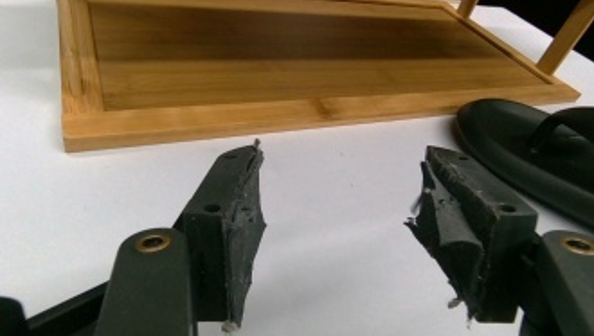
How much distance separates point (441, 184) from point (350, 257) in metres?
0.106

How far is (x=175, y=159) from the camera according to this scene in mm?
214

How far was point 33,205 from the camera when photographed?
0.176 metres

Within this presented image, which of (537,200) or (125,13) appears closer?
(537,200)

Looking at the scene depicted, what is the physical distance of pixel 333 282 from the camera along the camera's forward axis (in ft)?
0.591

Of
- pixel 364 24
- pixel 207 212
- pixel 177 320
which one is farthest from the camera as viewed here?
pixel 364 24

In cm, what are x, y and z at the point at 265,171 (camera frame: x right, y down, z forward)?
(-1.8, 0.2, 22.3)

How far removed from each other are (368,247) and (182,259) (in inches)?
5.82

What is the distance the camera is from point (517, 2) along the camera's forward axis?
1288mm

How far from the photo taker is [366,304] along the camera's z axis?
176mm

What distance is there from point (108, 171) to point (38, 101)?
0.071 metres

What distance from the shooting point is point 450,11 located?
498mm

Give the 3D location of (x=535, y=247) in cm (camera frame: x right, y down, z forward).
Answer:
(4.5, 1.5, 7.3)

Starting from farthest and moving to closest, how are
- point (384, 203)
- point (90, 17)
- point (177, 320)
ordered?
point (90, 17)
point (384, 203)
point (177, 320)

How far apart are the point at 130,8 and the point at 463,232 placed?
0.324 m

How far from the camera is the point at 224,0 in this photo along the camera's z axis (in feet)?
1.207

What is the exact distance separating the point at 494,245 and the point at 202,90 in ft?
0.718

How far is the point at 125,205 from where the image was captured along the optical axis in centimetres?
18.6

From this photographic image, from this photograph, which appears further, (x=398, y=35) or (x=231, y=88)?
(x=398, y=35)

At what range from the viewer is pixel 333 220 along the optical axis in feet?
0.683

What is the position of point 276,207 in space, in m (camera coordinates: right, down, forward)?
(-0.011, 0.021, 0.206)

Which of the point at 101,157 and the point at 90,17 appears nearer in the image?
the point at 101,157

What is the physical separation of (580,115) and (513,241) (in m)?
0.229
